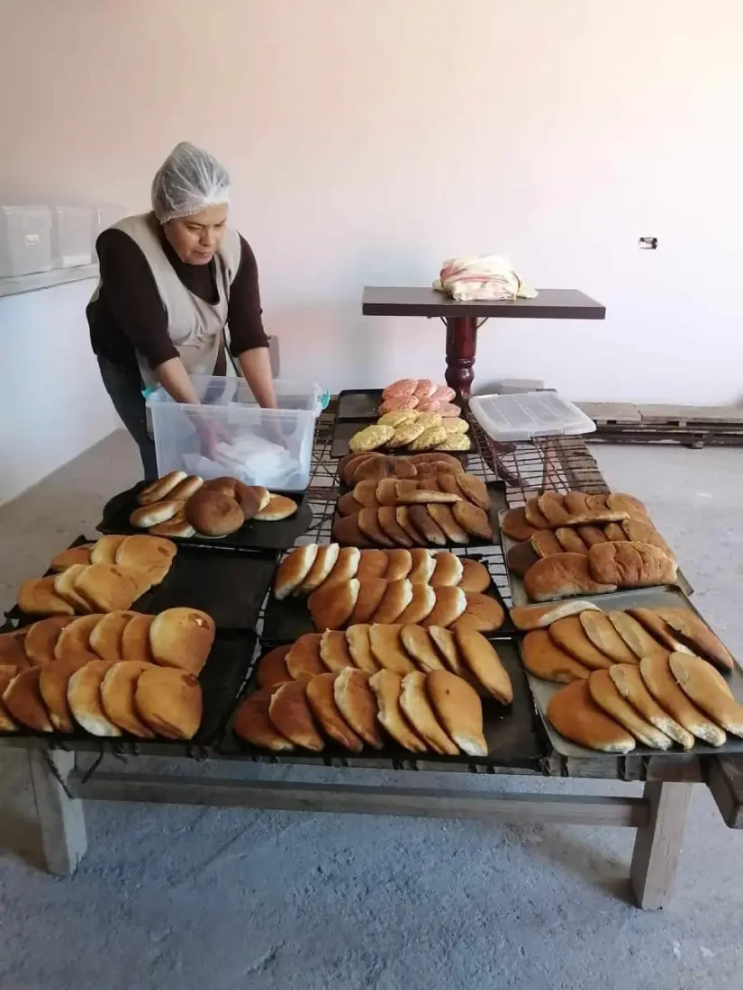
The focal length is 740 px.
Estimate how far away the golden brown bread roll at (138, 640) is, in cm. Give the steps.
Endpoints: (137, 613), (137, 660)
Physical size ≈ 8.7 cm
Size in pixels = 660 - 613 = 47 px
Distance = focal length * physical size / size in pixels = 740 * 8.7 / 47 = 137.0 cm
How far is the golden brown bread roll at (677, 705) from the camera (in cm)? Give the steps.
Endpoints: (650, 654), (716, 746)
Physical size ≈ 18.1 cm
Size in pixels = sqrt((716 - 650)^2 + (746 - 654)^2) = 113 px
Distance = focal length * physical size / size in pixels = 740 * 18.1 / 113 = 118.5 cm
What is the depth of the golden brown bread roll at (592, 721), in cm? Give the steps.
Endpoints: (564, 685), (621, 753)
Physical size ≈ 14.3 cm
Size in pixels = sqrt((621 - 564)^2 + (753 - 685)^2) = 89 px
Distance = focal length * physical size / size in pixels = 740 * 14.3 / 89 = 118.9 cm
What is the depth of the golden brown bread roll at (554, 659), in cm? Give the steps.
Endpoints: (526, 633), (575, 680)
Physical size ≈ 12.4 cm
Size in pixels = sqrt((575 - 526)^2 + (680 - 633)^2) = 68 px
Distance = focal length * physical size / size in pixels = 740 * 12.4 / 68 = 134.9 cm
